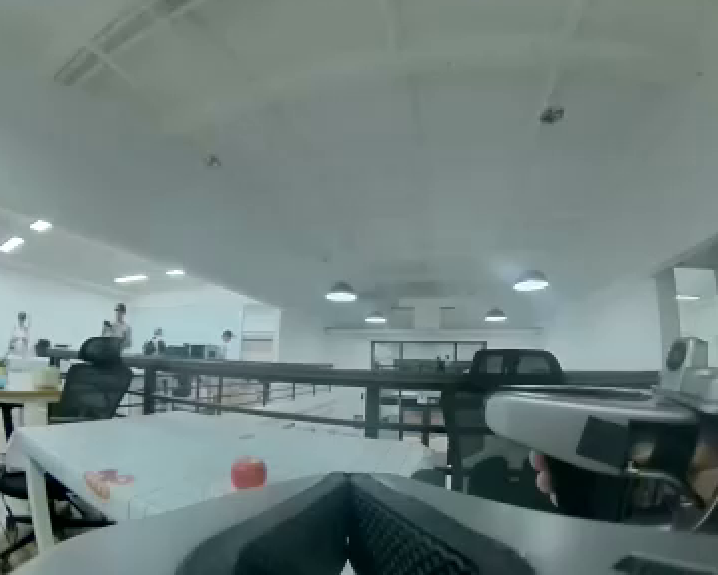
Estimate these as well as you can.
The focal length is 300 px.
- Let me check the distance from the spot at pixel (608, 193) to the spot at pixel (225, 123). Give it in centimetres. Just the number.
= 461.8
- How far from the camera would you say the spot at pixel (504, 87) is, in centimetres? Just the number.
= 242.0
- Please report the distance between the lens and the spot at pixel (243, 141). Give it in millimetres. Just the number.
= 3253
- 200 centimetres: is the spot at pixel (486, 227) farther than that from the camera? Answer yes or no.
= Yes.
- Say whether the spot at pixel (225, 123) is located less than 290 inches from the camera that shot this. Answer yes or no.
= Yes.
